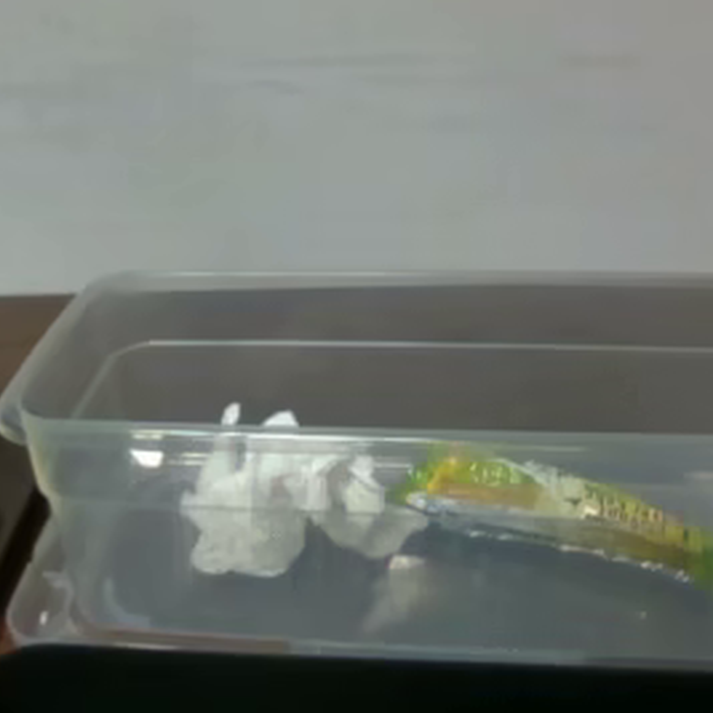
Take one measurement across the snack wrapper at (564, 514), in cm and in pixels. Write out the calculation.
Actual span ≈ 2.5 cm
Opposite edges: (558, 545), (574, 475)
Apparent span = √((574 - 558)² + (545 - 475)²) = 72 px
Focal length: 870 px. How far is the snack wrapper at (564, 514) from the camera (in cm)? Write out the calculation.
Depth = focal length × actual span / apparent span = 870 × 2.5 / 72 = 30.2 cm
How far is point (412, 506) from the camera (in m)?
0.283
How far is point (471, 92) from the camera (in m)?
0.546
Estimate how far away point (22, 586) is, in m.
0.347
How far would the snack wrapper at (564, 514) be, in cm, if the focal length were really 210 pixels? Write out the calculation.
Depth = focal length × actual span / apparent span = 210 × 2.5 / 72 = 7.3 cm
